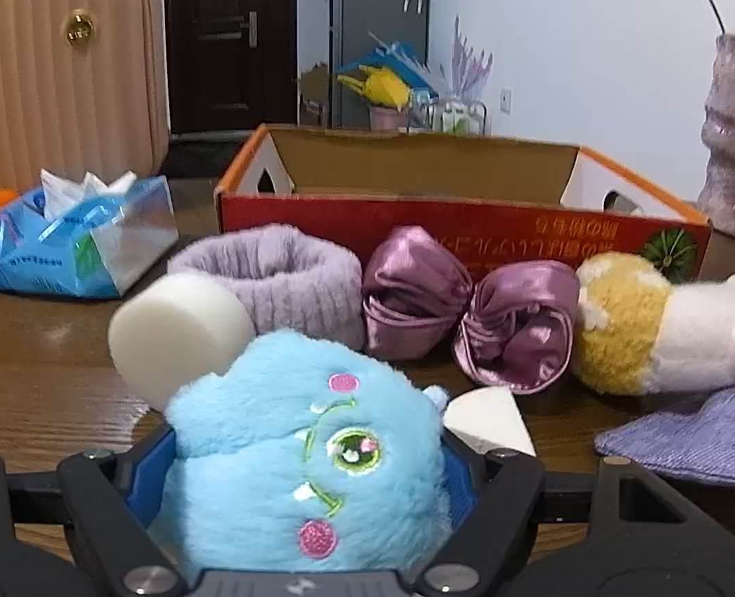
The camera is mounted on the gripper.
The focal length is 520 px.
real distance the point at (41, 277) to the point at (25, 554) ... 28.6 cm
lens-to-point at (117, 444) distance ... 19.6 cm
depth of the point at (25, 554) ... 5.3 cm
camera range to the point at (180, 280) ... 20.4 cm
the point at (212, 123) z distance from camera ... 441.0 cm
